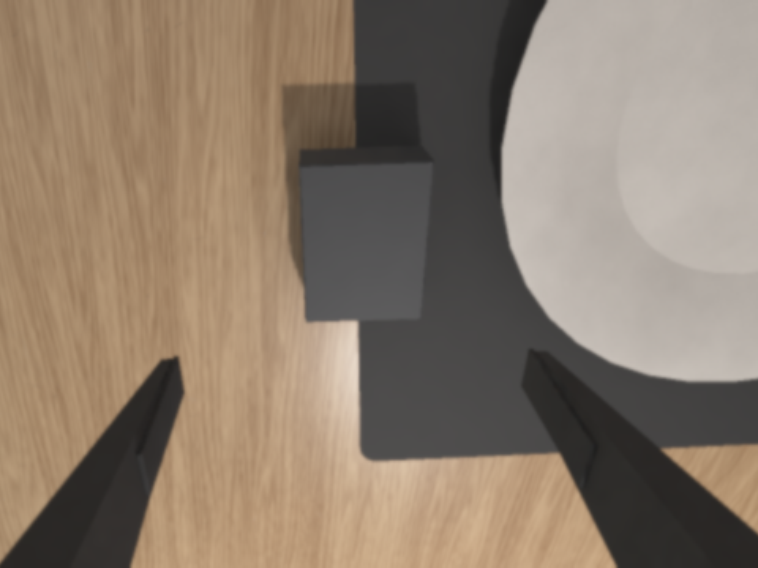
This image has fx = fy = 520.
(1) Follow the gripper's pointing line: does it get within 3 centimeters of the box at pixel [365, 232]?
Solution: Yes
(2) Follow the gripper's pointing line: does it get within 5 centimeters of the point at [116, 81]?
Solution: No
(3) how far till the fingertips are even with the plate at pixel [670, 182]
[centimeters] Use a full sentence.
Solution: In the pointing direction, the distance still to close between the jaws and the plate at pixel [670, 182] is 11.7 centimeters.
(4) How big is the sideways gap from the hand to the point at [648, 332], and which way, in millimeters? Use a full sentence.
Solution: Compared with the fingertips, the point at [648, 332] sits off to the side by 158 millimeters to the right.
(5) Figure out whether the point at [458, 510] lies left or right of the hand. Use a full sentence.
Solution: Horizontally, the point at [458, 510] is offset from the gripper to the right.
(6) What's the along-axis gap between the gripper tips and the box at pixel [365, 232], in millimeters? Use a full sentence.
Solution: Along the tool axis, the box at pixel [365, 232] sits beyond the tool tip by 93 millimeters.
